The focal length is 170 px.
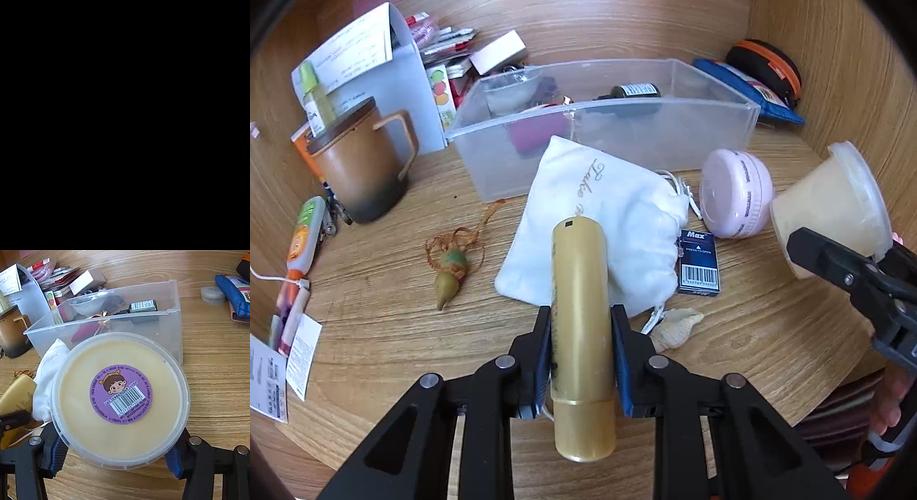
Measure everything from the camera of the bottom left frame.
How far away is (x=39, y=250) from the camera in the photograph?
0.380 m

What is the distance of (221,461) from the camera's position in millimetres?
66

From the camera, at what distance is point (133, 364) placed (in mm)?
82

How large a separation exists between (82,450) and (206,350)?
0.743 ft

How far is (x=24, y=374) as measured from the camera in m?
0.181

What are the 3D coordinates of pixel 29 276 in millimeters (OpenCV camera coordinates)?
(-232, -240, 315)

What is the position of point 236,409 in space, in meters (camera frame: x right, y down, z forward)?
(0.119, 0.038, 0.149)

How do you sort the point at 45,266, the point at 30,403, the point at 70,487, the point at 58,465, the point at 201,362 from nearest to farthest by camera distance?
the point at 58,465 < the point at 70,487 < the point at 30,403 < the point at 201,362 < the point at 45,266

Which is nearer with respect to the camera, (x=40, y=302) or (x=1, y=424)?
(x=1, y=424)

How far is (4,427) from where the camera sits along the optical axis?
0.136 meters

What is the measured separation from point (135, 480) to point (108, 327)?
17.7 centimetres

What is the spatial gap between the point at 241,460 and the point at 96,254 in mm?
508

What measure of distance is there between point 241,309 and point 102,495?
0.312 meters

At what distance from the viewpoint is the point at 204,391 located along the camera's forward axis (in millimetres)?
179

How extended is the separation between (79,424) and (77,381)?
0.020 meters

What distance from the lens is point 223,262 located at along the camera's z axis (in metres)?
0.307

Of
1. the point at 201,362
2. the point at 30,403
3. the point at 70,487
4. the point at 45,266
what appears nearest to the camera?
the point at 70,487

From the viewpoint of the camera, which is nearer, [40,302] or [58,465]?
[58,465]

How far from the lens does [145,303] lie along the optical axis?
297 millimetres

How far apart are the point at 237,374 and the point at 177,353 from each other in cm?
8.6

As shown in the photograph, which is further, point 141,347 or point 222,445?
point 222,445

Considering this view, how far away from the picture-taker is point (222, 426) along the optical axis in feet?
0.463

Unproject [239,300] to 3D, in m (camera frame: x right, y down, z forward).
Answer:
(0.196, -0.122, 0.218)
